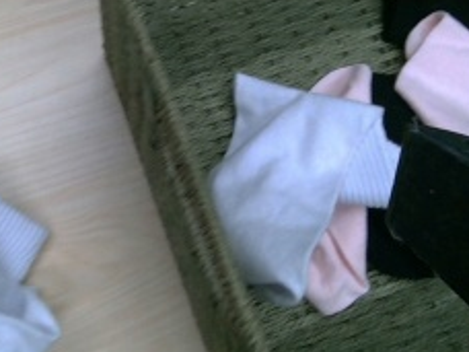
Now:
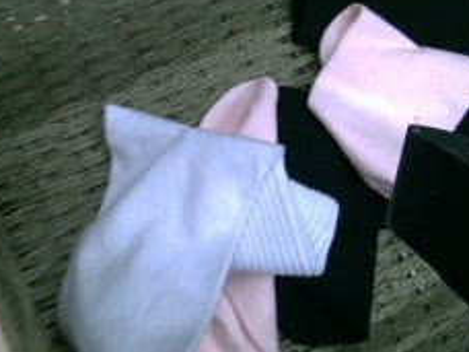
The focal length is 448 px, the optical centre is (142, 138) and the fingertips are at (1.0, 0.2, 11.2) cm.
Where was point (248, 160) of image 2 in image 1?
[355, 116]
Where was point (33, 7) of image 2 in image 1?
out of view
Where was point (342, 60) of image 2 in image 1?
[426, 54]
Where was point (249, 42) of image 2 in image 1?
[346, 37]
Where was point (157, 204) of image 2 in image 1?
[279, 146]
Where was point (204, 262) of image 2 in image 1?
[319, 187]
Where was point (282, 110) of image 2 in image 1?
[375, 89]
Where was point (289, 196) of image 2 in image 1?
[385, 146]
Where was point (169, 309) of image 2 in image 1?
[296, 214]
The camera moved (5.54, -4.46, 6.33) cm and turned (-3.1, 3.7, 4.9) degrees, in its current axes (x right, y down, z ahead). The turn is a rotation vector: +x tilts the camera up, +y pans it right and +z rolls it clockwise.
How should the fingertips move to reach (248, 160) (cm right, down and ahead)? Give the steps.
Same point in image 1: (355, 116)
Lens distortion: small
Corrected for the turn = (355, 116) rotated by (3.1, -3.7, -4.9) degrees = (318, 76)
Disparity in y = 76 - 160 = -84 px
Pixels from centre = 76 - 138 = -62 px
Depth = (focal length * move down - pixels from centre * move ahead) / disparity = (448 * (-4.46) - (-62) * 6.33) / (-84) = (-1998.08 - (-392.46)) / (-84) = -1605.62 / (-84) = 19.1 cm
Right of the camera = (x - centre x) * depth / focal length = (248 - 142) * 19.1 / 448 = 4.5 cm
Down from the camera = (y - centre y) * depth / focal length = (160 - 138) * 19.1 / 448 = 0.9 cm
From the fingertips = (right, down, depth) - fingertips = (4.5, 0.9, 19.1) - (1.0, 0.2, 11.2) = (3.5, 0.7, 7.9) cm
Is that point where the fingertips would close? no
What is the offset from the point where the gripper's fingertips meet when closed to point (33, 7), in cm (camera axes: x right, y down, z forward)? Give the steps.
Same point in image 1: out of view, so can't triangulate
Estimated depth ≈ 20.5 cm
Right of the camera = (x - centre x) * depth / focal length = (33 - 142) * 20.5 / 448 = -5.0 cm
Down from the camera = (y - centre y) * depth / focal length = (7 - 138) * 20.5 / 448 = -6.0 cm
From the fingertips = (right, down, depth) - fingertips = (-5.0, -6.0, 20.5) - (1.0, 0.2, 11.2) = (-6.0, -6.2, 9.3) cm
Is that point where the fingertips would close? no
